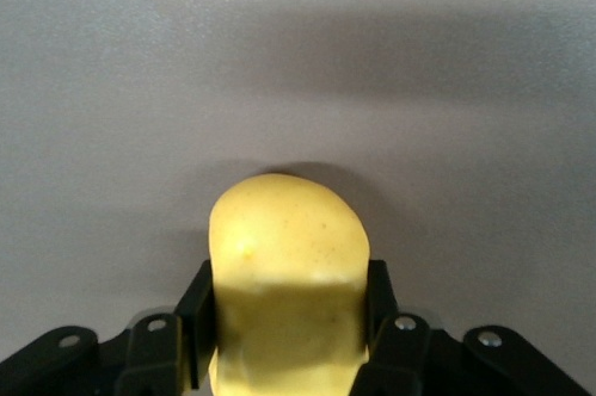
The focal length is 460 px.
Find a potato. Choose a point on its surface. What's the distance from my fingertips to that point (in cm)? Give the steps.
Where the fingertips would meet: pixel (294, 305), depth ≈ 16.4 cm
Potato: pixel (284, 239), depth ≈ 13.2 cm
Forward = object depth - fingertip depth = 13.2 - 16.4 = -3.2 cm
Right of the fingertips ≈ -0.1 cm
Down from the fingertips ≈ -3.1 cm
Distance = √(forward² + right² + down²) = √((-3.2)² + (-0.1)² + (-3.1)²) = 4.5 cm
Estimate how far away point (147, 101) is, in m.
0.156
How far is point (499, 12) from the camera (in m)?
0.146
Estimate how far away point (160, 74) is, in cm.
15.3
